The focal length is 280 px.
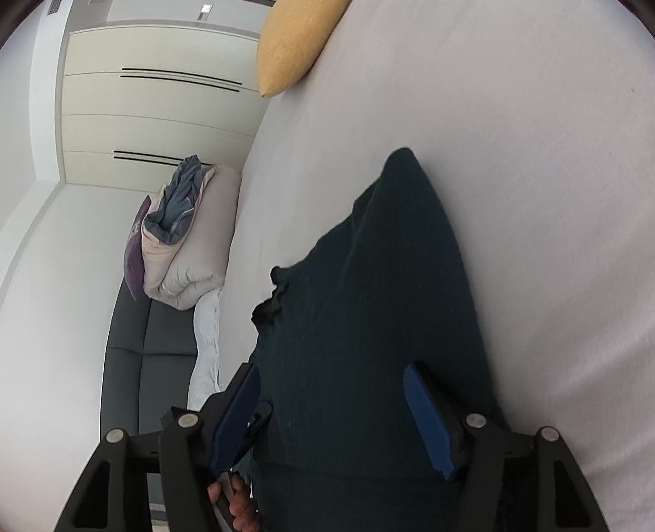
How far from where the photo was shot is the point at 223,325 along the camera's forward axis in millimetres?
921

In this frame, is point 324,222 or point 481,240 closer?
point 481,240

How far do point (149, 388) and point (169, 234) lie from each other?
86.9cm

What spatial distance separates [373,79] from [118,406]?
1700 millimetres

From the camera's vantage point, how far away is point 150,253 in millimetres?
1039

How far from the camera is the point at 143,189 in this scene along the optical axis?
211.3 centimetres

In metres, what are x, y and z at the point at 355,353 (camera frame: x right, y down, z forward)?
(0.017, 0.052, 0.157)

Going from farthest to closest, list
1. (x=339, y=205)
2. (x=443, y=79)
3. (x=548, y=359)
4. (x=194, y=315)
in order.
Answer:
(x=194, y=315) → (x=339, y=205) → (x=443, y=79) → (x=548, y=359)

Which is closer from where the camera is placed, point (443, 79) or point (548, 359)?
point (548, 359)

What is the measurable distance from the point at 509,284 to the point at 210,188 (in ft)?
4.438

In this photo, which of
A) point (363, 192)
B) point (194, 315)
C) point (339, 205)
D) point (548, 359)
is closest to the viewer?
point (548, 359)

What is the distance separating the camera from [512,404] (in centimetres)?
7.0

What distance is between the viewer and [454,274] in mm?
105

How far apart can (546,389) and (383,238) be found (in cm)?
10.7

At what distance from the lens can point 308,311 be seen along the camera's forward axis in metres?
0.242

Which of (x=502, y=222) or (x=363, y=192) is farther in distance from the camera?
(x=363, y=192)

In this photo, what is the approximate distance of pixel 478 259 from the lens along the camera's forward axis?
98mm

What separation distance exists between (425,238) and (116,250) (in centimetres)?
234.3

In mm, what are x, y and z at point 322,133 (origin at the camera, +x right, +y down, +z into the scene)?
(-7, -160, 303)

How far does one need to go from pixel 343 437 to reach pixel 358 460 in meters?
0.021

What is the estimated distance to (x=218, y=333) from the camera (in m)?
1.062

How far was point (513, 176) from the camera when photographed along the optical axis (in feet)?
0.283

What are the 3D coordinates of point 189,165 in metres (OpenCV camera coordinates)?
(-0.720, -0.547, 1.251)
